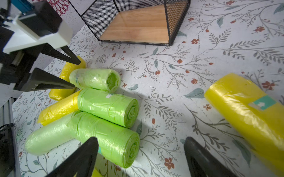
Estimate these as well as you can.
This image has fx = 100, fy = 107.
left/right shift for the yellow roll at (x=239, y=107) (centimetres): right by 11
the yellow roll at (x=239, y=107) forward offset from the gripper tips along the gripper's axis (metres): 0.03
